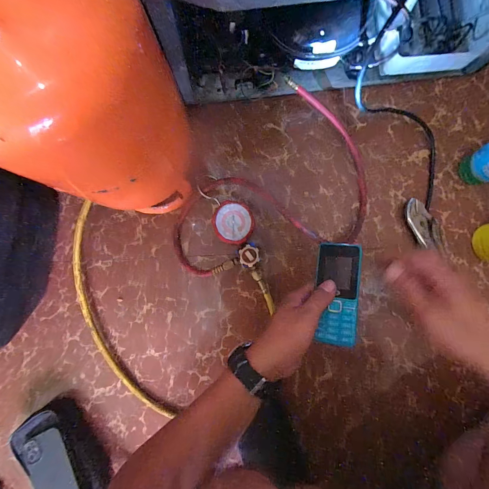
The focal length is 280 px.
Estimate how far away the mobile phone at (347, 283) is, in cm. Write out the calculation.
Edge pixels: (340, 243), (333, 345)
True size across the line of sight: about 13.0 cm
Size in pixels = sqrt((340 - 333)^2 + (345 - 243)^2) = 102 px
Distance from the camera = focal length * true size / size in pixels = 280 * 13.0 / 102 = 35.7 cm
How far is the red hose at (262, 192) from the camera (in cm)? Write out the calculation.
Edge pixels: (328, 109), (196, 275)
True size across the line of sight: about 36.7 cm
Size in pixels = sqrt((328 - 196)^2 + (275 - 109)^2) = 212 px
Distance from the camera = focal length * true size / size in pixels = 280 * 36.7 / 212 = 48.5 cm
